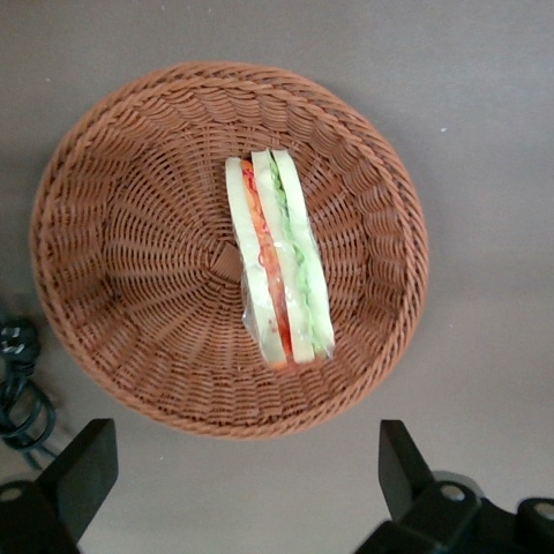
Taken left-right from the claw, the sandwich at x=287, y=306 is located 0.015 m to the right.
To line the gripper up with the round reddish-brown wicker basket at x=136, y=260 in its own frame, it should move 0.109 m to the left and 0.036 m up.
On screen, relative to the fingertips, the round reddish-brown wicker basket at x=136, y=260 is higher.
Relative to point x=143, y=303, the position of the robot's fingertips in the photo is lower.
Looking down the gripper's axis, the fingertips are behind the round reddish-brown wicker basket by 0.215 m.
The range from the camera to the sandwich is 0.273 m.
